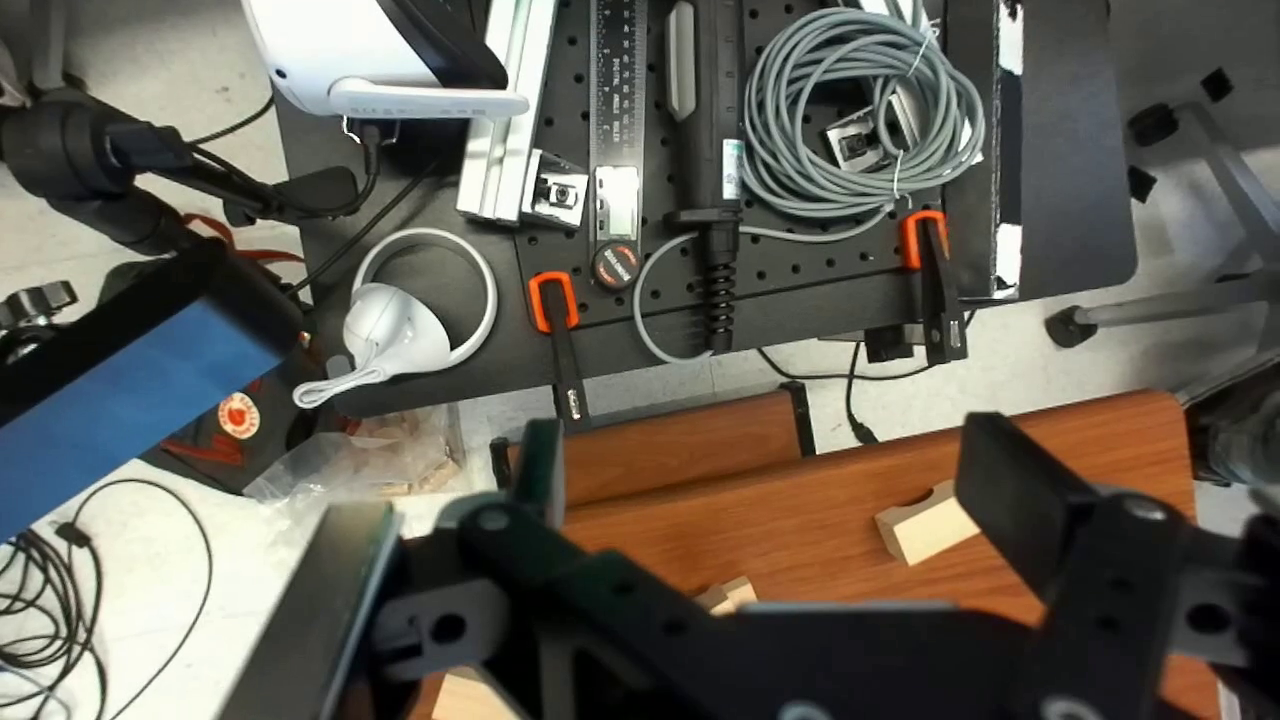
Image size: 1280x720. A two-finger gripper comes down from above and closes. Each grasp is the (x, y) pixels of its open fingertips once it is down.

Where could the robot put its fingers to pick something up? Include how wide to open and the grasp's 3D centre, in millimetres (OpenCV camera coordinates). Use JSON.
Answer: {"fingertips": [[536, 357], [588, 341]], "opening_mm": 37, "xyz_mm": [-53, -8, 504]}

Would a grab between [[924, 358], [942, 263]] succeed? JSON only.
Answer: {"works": false, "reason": "too_narrow"}

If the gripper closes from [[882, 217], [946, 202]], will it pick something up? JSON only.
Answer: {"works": false, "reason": "slips"}

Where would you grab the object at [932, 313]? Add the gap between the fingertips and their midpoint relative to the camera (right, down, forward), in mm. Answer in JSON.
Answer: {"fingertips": [[899, 306], [962, 290]], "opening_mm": 49, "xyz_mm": [211, -46, 532]}

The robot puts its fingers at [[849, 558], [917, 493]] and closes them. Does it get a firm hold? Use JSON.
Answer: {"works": false, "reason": "finger_hits_object"}

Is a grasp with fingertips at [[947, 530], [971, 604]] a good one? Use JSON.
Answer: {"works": false, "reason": "finger_hits_object"}

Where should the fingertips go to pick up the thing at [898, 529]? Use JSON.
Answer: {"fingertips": [[889, 483], [933, 561]]}

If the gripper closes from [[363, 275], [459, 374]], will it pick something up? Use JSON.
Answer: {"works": true}

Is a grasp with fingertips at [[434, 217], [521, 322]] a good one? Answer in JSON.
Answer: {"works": false, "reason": "slips"}

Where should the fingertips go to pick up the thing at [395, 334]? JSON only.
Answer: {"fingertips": [[369, 270], [463, 372]]}

